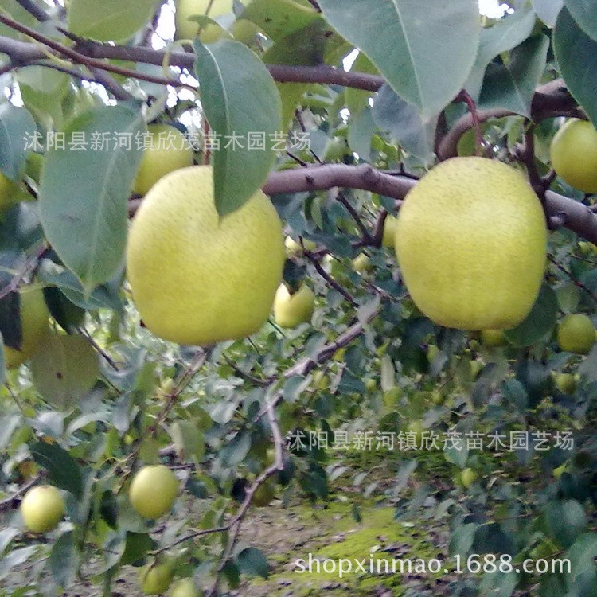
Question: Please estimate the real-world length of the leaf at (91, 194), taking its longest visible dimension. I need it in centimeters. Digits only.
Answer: 10.3

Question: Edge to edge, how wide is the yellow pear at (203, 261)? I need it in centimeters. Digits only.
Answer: 9.1

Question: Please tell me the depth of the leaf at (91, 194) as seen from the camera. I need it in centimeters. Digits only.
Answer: 52.2

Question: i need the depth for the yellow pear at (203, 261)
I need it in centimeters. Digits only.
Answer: 53.8

